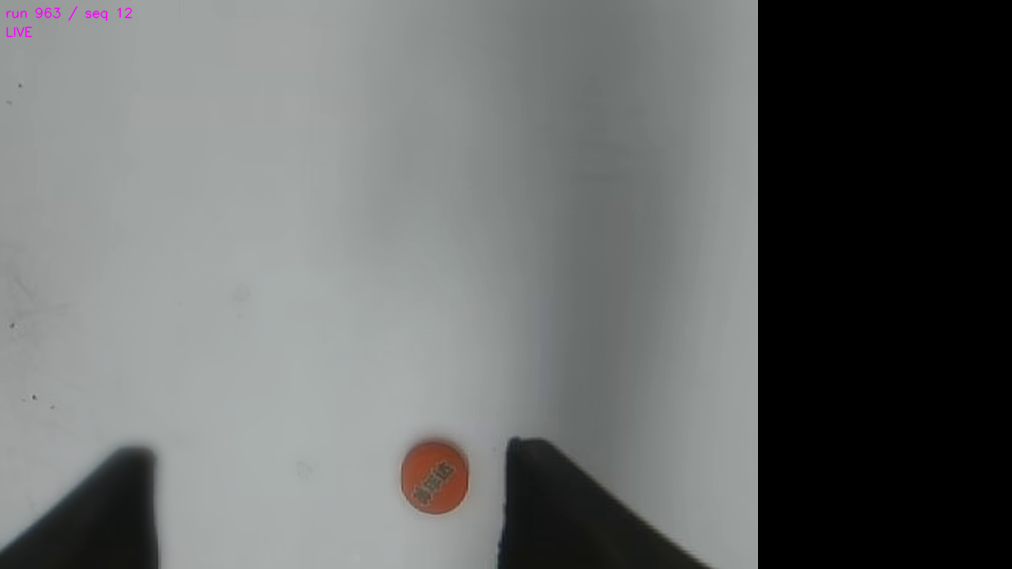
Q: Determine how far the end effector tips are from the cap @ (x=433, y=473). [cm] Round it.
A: Approx. 22 cm
